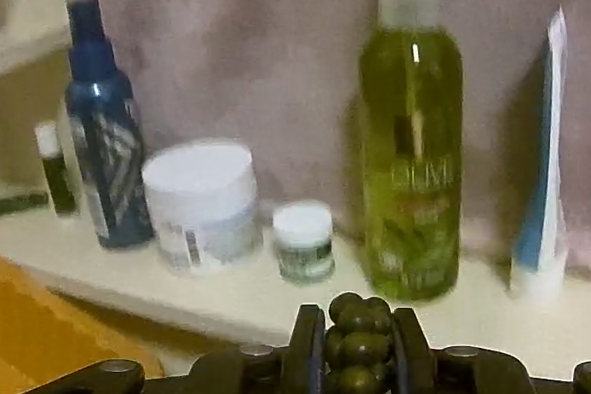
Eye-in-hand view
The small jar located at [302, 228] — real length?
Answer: 1.8 inches.
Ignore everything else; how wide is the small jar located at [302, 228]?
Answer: 1.2 inches.
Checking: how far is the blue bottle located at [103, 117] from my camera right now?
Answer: 13.8 inches.
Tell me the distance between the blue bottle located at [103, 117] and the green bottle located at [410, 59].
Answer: 7.3 inches.
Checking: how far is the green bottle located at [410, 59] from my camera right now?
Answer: 11.1 inches.
